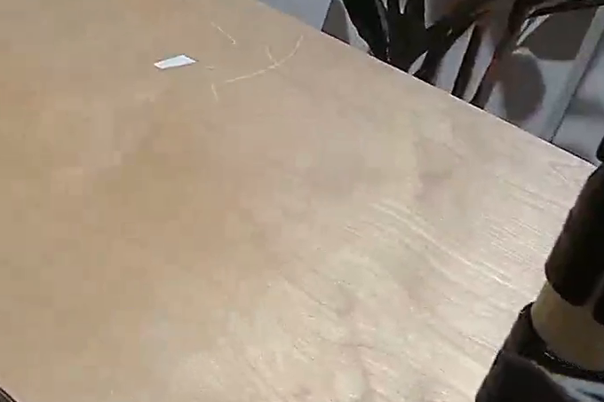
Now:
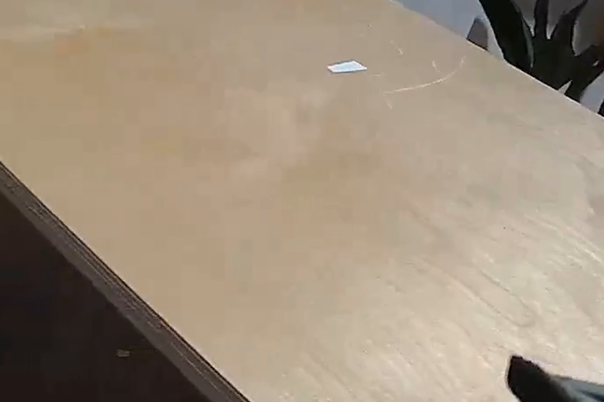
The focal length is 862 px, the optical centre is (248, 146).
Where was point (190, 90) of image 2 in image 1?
[4, 102]
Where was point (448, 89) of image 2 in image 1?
[279, 75]
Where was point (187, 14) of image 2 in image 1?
[8, 21]
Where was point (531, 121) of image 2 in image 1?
[365, 100]
